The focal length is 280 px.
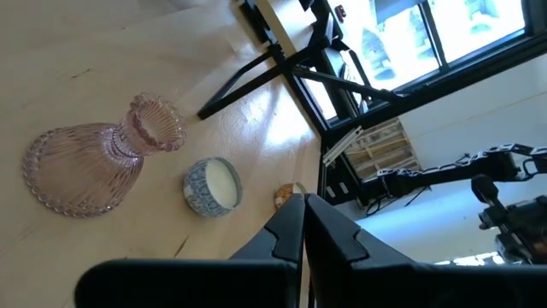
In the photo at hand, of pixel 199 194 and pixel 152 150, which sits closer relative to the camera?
pixel 152 150

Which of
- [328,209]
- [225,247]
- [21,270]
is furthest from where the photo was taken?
[225,247]

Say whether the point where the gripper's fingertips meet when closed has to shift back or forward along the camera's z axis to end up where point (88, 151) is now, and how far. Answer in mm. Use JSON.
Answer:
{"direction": "forward", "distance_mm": 71}

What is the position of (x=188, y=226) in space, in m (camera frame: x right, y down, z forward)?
(-0.086, 0.068, 0.271)

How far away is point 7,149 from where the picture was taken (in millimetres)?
172

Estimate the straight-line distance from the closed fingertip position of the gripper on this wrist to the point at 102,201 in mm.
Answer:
163

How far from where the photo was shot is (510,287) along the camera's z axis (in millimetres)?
35

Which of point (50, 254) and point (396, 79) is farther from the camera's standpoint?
point (396, 79)

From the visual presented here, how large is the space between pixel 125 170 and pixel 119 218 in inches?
1.97

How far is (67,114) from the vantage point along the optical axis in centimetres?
21.2

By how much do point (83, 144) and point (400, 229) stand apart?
123.36 inches

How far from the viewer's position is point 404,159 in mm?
2938

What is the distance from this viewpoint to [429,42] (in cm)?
273.5

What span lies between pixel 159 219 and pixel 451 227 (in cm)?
302.4

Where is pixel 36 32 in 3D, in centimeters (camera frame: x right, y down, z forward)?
(-18.8, -9.7, 21.4)

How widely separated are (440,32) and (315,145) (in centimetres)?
274.9

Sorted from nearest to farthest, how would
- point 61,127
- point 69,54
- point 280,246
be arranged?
point 280,246 → point 61,127 → point 69,54

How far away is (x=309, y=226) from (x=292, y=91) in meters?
0.67

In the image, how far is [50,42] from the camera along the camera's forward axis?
22.1cm

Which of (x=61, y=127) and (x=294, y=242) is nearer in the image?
(x=294, y=242)

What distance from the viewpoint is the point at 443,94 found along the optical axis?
0.65 m

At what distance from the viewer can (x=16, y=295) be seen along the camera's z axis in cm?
15.2

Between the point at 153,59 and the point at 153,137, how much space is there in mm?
196

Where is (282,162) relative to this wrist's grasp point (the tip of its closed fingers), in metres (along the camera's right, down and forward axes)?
(0.002, -0.008, 0.400)

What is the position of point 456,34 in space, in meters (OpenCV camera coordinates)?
(1.761, -1.188, 2.665)

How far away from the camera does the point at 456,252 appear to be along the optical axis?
2.45 metres

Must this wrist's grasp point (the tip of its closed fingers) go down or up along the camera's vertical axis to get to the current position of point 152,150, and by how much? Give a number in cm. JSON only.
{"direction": "up", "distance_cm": 2.3}
